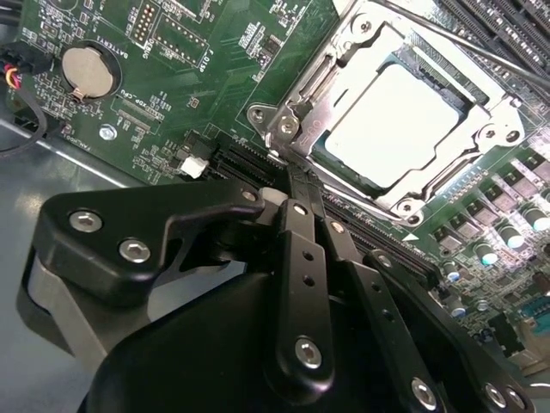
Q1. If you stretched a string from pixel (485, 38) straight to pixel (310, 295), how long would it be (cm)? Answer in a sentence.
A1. My estimate is 11.6 cm.

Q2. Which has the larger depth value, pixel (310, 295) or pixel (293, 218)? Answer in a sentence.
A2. It would be pixel (293, 218).

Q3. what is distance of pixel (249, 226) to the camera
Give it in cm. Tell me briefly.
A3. Around 10.7 cm.

